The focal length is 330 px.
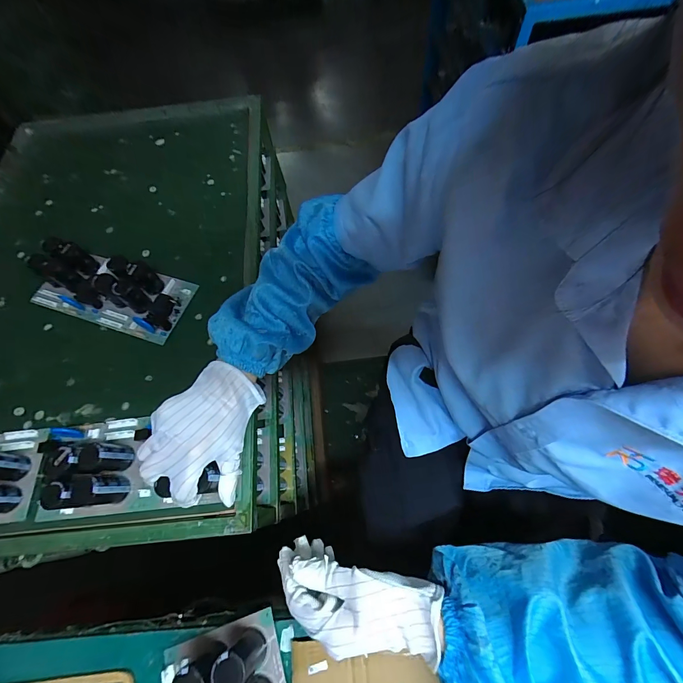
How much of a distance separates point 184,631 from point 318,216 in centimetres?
44.8

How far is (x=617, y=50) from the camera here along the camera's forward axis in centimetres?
16.1

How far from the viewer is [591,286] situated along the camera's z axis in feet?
0.586

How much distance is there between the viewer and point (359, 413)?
1.101 metres

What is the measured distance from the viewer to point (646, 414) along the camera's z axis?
18.1 cm

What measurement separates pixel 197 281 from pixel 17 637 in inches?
18.50

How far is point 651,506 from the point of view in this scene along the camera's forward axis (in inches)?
9.36

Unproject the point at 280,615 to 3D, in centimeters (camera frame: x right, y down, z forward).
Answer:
(-6.2, 27.8, 33.1)

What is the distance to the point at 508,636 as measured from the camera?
263 mm

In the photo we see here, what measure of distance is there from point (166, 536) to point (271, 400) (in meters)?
0.229

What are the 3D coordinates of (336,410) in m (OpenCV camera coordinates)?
(-0.018, 0.234, 1.111)

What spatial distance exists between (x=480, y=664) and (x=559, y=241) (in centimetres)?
29.9

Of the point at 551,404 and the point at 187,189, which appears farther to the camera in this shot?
the point at 187,189

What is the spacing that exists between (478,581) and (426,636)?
0.221 ft

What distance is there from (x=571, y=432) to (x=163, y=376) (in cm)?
49.1

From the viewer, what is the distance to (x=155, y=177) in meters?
0.664

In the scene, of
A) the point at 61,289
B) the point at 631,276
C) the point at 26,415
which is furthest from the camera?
the point at 61,289

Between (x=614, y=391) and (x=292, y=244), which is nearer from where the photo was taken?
(x=614, y=391)

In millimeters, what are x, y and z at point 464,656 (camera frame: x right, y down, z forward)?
(95, 243, 253)

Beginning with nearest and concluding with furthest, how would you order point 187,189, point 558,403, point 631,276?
point 631,276 < point 558,403 < point 187,189

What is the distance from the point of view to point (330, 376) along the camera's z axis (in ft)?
3.829

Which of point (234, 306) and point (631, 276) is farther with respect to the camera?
point (234, 306)

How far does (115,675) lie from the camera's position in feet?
1.045
